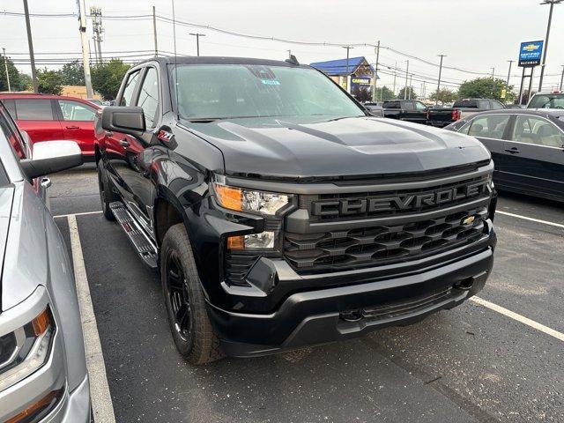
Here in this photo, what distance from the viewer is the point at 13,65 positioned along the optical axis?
77875 millimetres

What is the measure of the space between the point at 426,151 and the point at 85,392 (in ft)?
6.45

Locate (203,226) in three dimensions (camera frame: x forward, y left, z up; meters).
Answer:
(2.21, 0.40, -0.07)

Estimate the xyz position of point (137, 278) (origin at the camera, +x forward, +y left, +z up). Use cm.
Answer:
(412, 134, -63)

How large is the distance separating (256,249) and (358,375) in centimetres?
116

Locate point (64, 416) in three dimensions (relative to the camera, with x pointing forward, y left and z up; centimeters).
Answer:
(141, 69, -65)

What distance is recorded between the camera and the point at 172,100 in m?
3.19

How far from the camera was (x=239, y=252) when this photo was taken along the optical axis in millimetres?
2109

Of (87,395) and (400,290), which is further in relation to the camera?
(400,290)

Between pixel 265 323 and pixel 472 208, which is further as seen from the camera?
pixel 472 208

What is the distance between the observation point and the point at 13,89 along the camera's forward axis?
245 feet

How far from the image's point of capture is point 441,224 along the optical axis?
250 centimetres

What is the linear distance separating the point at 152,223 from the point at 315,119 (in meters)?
1.42

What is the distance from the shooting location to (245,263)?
212cm

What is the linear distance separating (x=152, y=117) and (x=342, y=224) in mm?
2000

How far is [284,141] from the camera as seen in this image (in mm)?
2361

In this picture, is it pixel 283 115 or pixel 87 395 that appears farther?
pixel 283 115

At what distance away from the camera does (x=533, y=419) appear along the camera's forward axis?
7.60 feet

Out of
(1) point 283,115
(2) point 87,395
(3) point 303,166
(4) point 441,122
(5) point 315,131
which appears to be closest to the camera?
(2) point 87,395

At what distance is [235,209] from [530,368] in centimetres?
215

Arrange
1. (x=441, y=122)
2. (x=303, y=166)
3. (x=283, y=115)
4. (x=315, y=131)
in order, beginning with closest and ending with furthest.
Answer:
(x=303, y=166), (x=315, y=131), (x=283, y=115), (x=441, y=122)

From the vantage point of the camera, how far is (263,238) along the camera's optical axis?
2100 mm

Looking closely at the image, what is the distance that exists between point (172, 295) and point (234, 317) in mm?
901
